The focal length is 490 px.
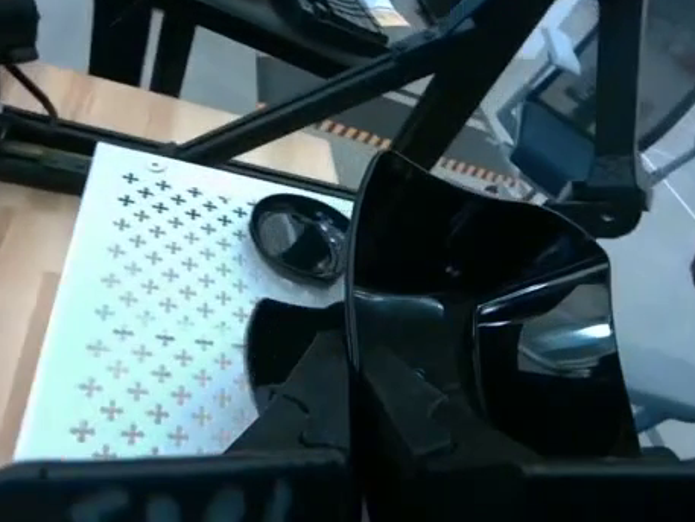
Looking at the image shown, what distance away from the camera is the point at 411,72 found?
38.0 cm

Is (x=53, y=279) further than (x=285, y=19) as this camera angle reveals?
No

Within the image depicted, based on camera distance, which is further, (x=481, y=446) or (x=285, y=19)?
(x=285, y=19)

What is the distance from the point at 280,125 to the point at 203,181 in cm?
14.5

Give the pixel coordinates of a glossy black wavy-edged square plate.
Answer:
(485,335)

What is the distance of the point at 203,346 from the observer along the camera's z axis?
19.7 cm

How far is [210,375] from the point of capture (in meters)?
0.190

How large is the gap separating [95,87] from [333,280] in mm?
404

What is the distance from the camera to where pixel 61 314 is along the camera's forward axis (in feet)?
0.581

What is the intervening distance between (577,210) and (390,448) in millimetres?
569

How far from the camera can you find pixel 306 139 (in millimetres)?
612

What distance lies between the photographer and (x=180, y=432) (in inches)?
6.72

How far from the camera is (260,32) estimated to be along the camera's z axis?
633 millimetres

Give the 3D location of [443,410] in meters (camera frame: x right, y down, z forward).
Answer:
(0.014, 0.021, 0.071)

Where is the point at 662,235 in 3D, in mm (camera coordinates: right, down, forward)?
(1660, -136, 2732)

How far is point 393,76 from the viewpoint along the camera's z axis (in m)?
0.377

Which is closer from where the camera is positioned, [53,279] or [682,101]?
[53,279]

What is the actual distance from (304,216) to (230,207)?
0.040 meters
